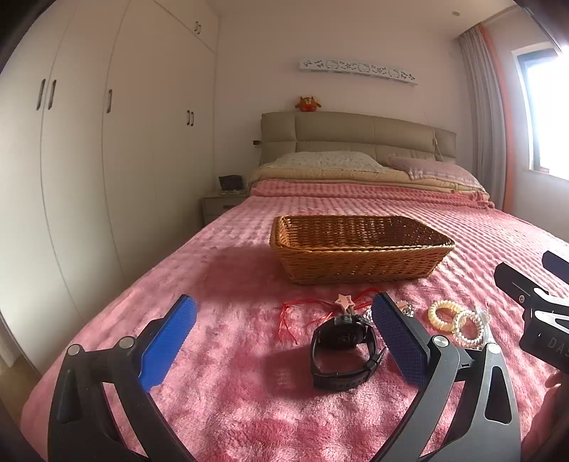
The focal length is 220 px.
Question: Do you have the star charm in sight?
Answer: yes

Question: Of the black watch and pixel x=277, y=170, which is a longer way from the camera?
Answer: pixel x=277, y=170

